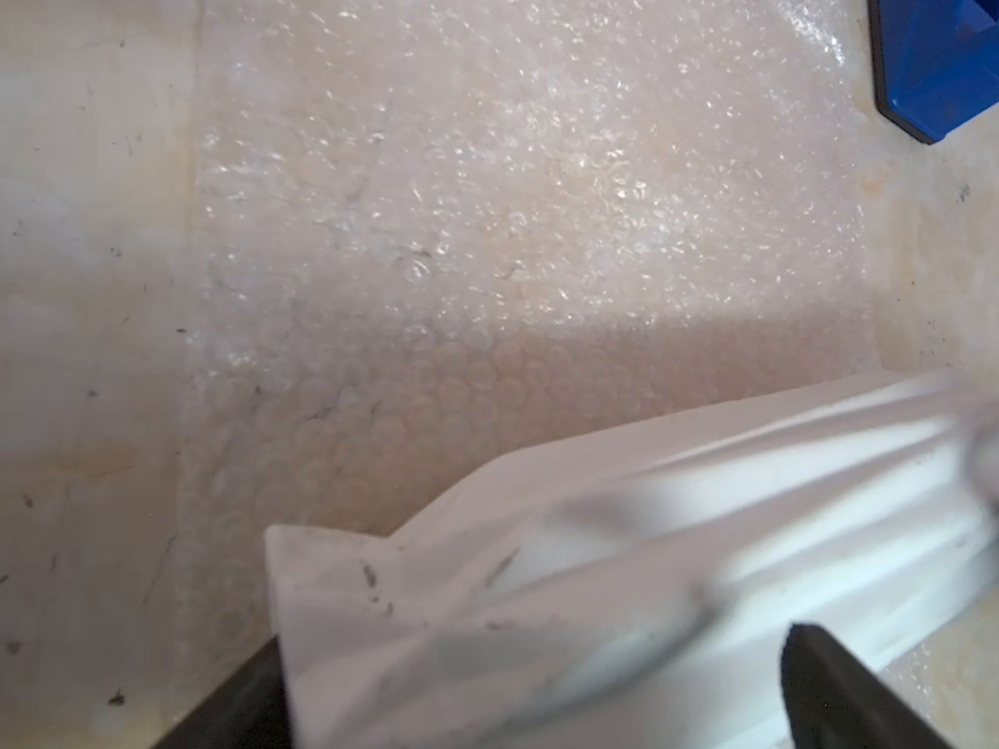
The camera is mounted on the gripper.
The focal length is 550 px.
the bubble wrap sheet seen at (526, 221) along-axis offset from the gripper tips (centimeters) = 12.5
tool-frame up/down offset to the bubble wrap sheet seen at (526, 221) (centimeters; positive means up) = 3.9
